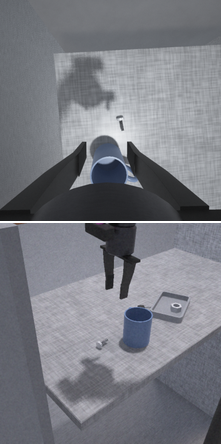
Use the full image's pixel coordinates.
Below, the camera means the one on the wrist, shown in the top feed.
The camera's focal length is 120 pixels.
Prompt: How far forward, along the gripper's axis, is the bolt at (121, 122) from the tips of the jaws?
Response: I'd say 16.7 centimetres.

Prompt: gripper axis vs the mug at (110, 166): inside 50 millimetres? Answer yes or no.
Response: No.

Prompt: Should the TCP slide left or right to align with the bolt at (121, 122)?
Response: Hmm, right.

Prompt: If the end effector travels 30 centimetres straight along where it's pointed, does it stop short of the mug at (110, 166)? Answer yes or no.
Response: No.

